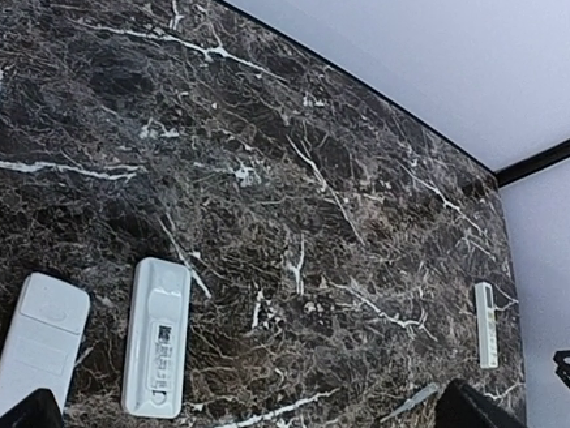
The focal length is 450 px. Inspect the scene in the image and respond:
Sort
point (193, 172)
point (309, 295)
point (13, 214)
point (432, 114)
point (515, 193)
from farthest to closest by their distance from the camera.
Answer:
1. point (515, 193)
2. point (432, 114)
3. point (309, 295)
4. point (193, 172)
5. point (13, 214)

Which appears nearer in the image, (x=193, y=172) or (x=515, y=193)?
(x=193, y=172)

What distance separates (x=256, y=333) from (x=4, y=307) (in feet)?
0.762

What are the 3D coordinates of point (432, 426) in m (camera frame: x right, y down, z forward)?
(0.209, 0.295, 0.556)

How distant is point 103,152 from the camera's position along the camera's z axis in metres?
0.377

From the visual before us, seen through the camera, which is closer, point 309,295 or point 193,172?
point 193,172

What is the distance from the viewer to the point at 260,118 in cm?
52.2

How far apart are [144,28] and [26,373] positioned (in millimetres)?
372

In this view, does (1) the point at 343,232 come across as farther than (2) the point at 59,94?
Yes

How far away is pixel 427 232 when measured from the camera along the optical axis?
68.5 cm

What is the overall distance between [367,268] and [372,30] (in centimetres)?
35.0

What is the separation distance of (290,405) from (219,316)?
0.390ft

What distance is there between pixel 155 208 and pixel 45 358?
0.171 metres

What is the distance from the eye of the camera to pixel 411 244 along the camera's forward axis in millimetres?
644

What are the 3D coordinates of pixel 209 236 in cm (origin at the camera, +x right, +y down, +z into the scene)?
(-7.2, 2.2, 42.5)

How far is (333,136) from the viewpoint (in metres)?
0.603

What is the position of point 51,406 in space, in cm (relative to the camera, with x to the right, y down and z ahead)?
(-5.3, 4.7, 8.9)

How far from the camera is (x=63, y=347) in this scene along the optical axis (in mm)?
289

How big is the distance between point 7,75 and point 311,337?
39.8cm

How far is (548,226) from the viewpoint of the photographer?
92.3 centimetres

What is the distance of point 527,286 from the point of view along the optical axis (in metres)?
0.922

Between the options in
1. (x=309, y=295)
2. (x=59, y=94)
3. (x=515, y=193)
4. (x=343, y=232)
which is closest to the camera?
(x=59, y=94)

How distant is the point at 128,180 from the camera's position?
0.386 metres
